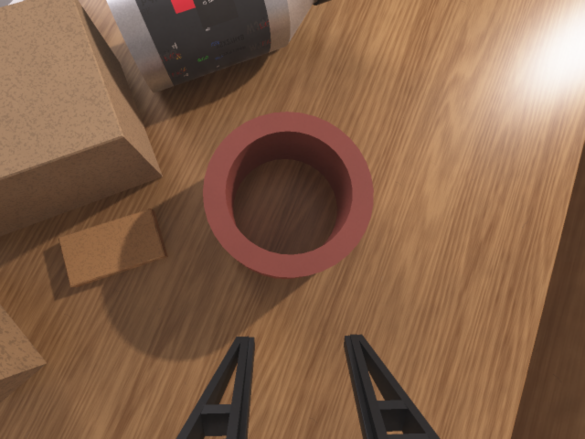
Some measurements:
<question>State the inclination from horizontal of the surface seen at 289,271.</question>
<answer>0°</answer>
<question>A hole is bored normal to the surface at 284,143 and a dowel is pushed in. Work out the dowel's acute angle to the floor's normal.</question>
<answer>90°</answer>
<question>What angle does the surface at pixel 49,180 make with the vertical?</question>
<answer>0°</answer>
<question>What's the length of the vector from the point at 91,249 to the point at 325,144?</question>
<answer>16.8 centimetres</answer>
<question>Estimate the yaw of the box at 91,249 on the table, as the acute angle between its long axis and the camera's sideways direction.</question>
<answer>19°</answer>
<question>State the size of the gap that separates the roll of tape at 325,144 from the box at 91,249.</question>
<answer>3.8 centimetres</answer>
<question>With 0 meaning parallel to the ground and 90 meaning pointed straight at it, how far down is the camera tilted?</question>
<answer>79°</answer>
